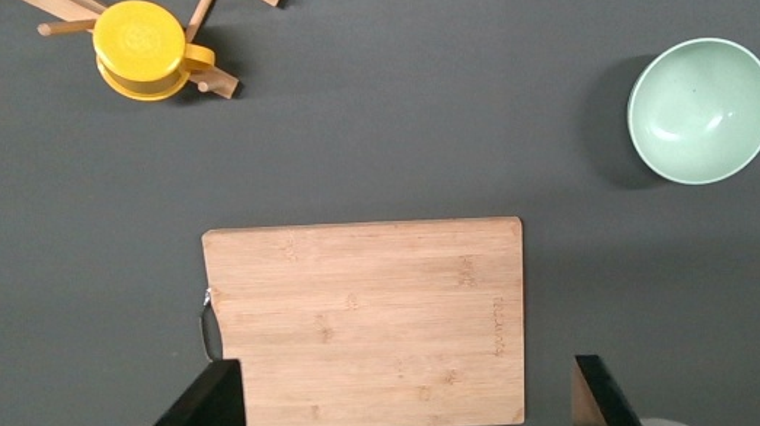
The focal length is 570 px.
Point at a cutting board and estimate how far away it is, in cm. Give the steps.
Pixel: (358, 326)
Edge pixels: (221, 333), (522, 320)
Span in pixels = √((522 - 221)² + (333 - 320)²) = 301 px
True span ≈ 32.3 cm
Distance = focal length × true span / span in pixels = 570 × 32.3 / 301 = 61.2 cm
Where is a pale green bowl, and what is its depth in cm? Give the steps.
Pixel: (701, 105)
Edge pixels: (648, 164), (756, 56)
Span in pixels = √((756 - 648)² + (164 - 56)²) = 153 px
True span ≈ 13.4 cm
Distance = focal length × true span / span in pixels = 570 × 13.4 / 153 = 49.9 cm
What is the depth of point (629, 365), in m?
0.63
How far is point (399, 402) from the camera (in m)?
0.62
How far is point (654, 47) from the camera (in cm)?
55.3
